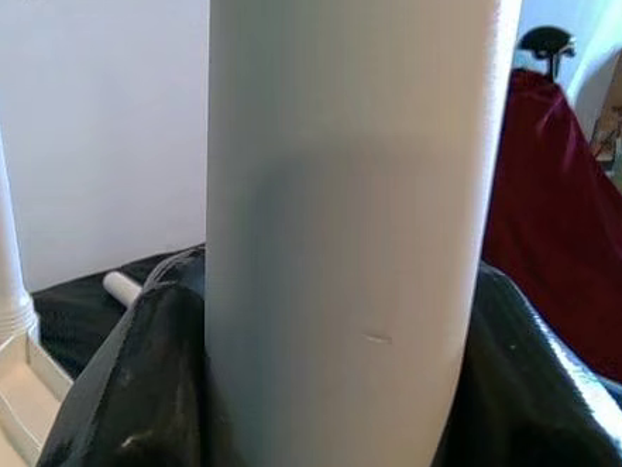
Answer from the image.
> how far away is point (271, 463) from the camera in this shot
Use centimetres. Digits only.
6.2
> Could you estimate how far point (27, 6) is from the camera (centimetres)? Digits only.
55.3
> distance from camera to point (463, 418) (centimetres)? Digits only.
6.5
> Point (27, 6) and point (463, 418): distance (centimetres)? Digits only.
62.5
